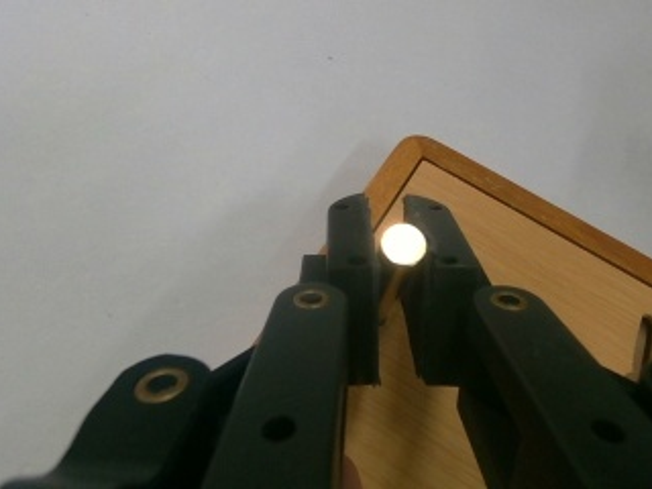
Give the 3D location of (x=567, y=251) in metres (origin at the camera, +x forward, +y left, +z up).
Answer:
(0.119, -0.067, -0.002)

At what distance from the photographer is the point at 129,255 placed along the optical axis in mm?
124

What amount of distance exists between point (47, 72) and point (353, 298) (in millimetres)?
128

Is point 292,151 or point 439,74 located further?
point 439,74

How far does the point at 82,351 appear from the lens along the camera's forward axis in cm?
11.2

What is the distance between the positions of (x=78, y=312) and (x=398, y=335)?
0.263 ft

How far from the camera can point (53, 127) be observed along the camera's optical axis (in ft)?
0.45

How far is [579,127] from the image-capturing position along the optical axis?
7.44 inches

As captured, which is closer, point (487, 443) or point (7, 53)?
point (487, 443)

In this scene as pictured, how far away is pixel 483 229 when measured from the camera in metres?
0.12

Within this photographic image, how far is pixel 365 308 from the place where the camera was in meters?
0.08

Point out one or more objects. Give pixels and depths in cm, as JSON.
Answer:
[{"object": "board", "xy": [573, 296], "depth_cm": 11.4}, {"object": "small pale round peg", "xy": [404, 245], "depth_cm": 8.9}]

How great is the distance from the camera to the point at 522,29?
0.21m

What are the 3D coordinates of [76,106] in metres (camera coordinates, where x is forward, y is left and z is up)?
(0.140, 0.076, 0.042)

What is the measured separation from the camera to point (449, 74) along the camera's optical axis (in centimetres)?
18.5

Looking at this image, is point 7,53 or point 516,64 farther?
point 516,64

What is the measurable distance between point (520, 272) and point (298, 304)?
71 millimetres

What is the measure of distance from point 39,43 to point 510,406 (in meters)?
0.17
